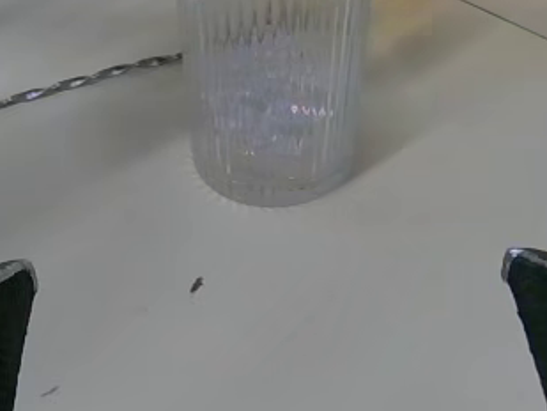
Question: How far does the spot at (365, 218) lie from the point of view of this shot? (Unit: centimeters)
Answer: around 26.9 cm

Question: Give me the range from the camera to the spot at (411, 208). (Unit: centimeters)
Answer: around 27.3 cm

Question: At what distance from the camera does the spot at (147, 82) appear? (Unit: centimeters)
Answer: around 33.1 cm

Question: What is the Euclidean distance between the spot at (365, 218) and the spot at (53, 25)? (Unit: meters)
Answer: around 0.209 m

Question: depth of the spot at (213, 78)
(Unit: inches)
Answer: around 9.7 in

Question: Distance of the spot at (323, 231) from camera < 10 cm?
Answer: no

